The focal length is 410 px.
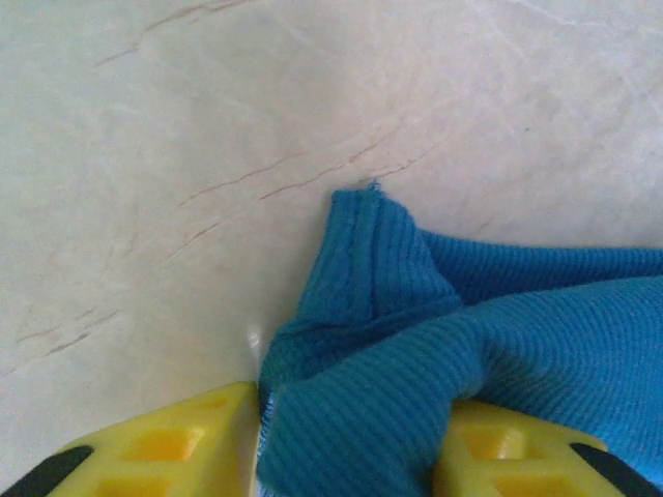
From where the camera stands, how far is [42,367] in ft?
0.270

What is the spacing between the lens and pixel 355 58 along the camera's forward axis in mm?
70

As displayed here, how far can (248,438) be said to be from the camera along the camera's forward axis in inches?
3.26

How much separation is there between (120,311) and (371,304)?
5.0 centimetres

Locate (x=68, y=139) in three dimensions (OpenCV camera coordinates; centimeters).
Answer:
(-4.3, -1.8, 6.7)

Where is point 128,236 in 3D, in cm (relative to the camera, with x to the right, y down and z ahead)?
(-3.6, -0.2, 7.5)

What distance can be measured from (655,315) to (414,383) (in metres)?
0.056

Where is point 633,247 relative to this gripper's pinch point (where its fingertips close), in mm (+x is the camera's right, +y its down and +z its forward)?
(72, -36, 2)

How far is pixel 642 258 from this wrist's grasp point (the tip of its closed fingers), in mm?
80

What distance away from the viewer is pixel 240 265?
0.265 ft

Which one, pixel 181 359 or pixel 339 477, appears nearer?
pixel 339 477

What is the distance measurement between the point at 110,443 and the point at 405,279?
57mm

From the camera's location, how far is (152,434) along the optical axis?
0.070 meters

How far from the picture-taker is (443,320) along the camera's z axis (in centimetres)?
7.2

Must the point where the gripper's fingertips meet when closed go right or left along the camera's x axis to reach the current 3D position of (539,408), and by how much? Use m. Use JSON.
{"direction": "right", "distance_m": 0.039}

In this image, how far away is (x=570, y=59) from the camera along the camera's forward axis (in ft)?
0.248

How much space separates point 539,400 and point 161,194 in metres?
0.079

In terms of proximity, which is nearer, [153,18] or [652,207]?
[153,18]

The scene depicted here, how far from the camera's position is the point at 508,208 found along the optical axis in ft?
0.281

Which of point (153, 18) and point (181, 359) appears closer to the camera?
point (153, 18)

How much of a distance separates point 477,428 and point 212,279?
0.183 ft

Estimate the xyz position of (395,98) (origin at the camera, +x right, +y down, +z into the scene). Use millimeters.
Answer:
(13, -27, 73)

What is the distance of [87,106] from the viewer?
0.215 feet

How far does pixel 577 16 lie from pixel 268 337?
86 mm
